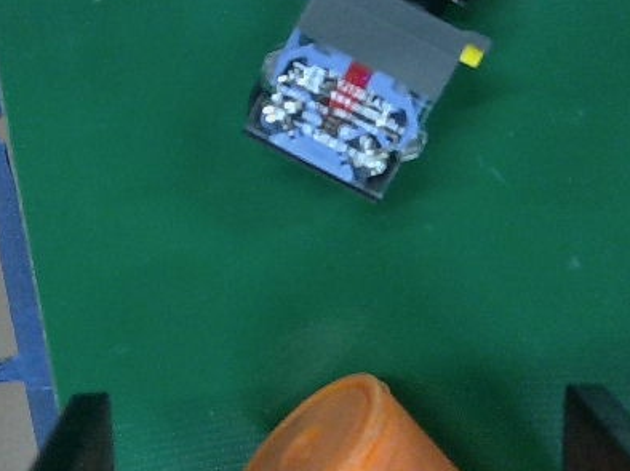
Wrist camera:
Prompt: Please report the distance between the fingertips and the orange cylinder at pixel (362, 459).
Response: 1.3 centimetres

